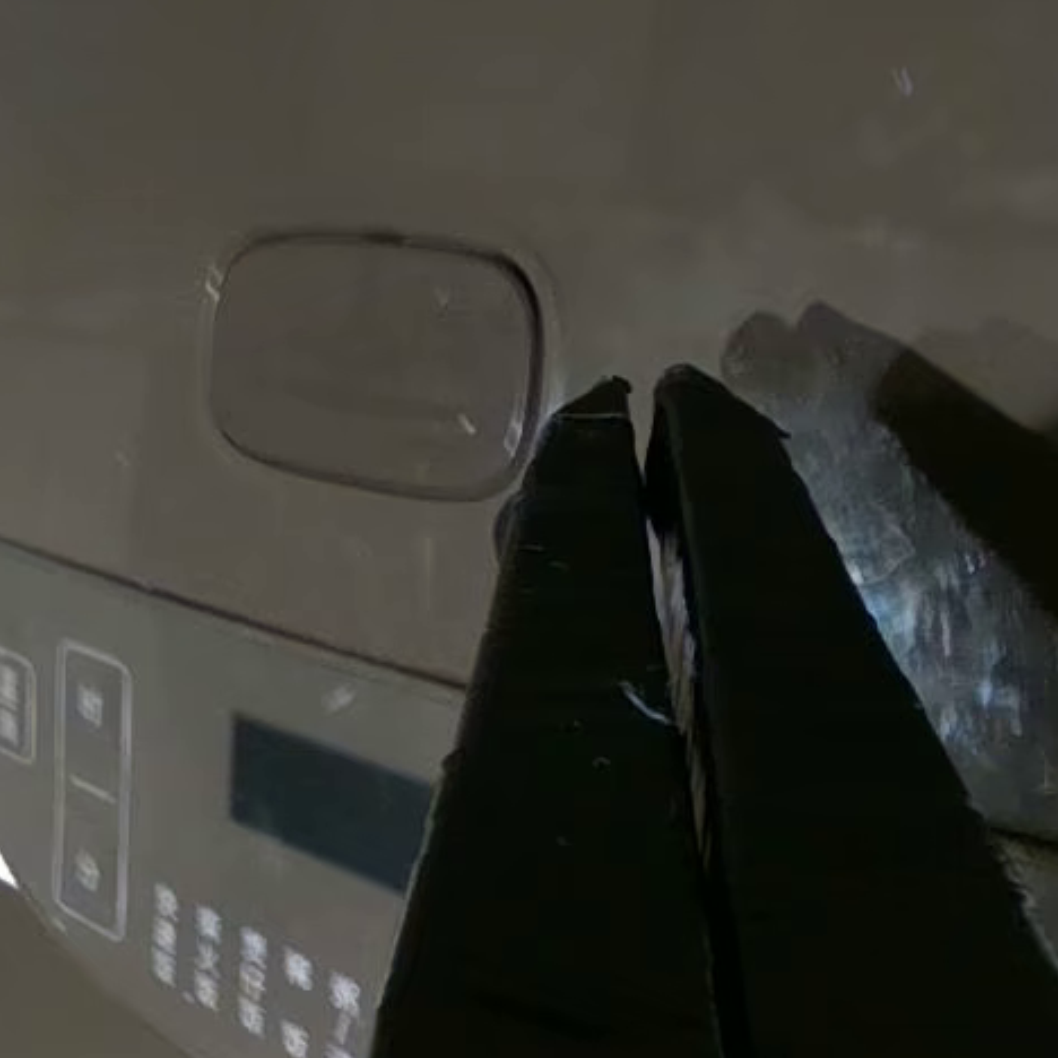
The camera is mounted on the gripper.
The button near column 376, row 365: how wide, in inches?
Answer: 1.3 inches
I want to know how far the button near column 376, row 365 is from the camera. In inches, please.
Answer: 7.5 inches
